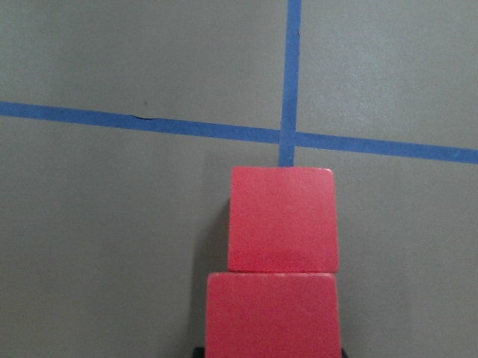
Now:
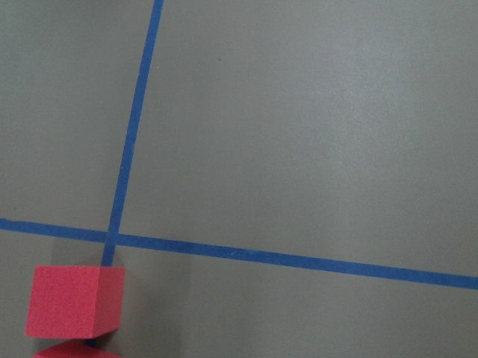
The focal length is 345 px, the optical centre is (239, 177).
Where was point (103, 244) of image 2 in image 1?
[277, 145]
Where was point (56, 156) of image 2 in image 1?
[197, 38]
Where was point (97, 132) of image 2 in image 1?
[249, 10]
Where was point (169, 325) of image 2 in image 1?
[385, 248]
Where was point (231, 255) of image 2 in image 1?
[454, 157]
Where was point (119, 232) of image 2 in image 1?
[297, 130]
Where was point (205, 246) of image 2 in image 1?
[417, 146]
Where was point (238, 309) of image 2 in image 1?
[476, 224]
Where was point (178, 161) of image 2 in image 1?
[362, 44]
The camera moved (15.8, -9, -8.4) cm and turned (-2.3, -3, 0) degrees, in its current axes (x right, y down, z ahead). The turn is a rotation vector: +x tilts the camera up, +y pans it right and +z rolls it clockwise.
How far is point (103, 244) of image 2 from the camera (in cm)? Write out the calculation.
Same point in image 1: (277, 145)
Lens distortion: small
Without the rotation = (277, 145) rotated by (2.3, 3, 0) degrees = (296, 131)
Parallax in x = 296 - 103 = 193 px
Pixels from centre = 296 - 239 = 57 px
Depth = (focal length × move right - pixels from centre × move ahead) / parallax = (345 × 15.8 - 57 × (-8.4)) / 193 = (5451 - (-478.8)) / 193 = 5929.8 / 193 = 30.7 cm
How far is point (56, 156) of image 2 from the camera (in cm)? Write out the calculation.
Same point in image 1: (197, 38)
Lens distortion: small
Without the rotation = (197, 38) rotated by (2.3, 3, 0) degrees = (215, 22)
Parallax in x = 215 - 56 = 159 px
Pixels from centre = 215 - 239 = -24 px
Depth = (focal length × move right - pixels from centre × move ahead) / parallax = (345 × 15.8 - (-24) × (-8.4)) / 159 = (5451 - 201.6) / 159 = 5249.4 / 159 = 33.0 cm
